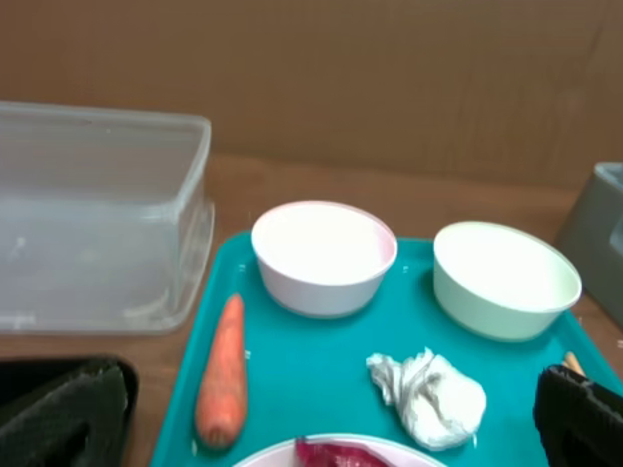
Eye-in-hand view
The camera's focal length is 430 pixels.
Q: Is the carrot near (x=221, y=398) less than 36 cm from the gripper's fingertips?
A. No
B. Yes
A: B
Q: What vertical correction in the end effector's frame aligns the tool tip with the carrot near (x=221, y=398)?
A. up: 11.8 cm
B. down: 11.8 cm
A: B
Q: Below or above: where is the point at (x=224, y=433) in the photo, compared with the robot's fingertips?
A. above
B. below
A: B
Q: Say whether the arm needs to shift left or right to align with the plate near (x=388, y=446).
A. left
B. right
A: B
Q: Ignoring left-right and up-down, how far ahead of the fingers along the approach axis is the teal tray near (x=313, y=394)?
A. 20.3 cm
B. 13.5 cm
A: B
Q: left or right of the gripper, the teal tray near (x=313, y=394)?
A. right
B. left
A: B
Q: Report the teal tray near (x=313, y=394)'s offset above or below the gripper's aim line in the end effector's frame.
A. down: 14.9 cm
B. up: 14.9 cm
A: A
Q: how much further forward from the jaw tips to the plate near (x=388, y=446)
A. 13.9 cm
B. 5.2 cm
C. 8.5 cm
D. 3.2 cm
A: C
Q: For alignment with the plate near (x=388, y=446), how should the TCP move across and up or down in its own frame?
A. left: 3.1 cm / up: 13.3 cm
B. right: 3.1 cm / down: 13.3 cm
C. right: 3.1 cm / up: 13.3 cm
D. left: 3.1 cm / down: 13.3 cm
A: B
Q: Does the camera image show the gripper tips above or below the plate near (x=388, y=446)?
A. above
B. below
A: A
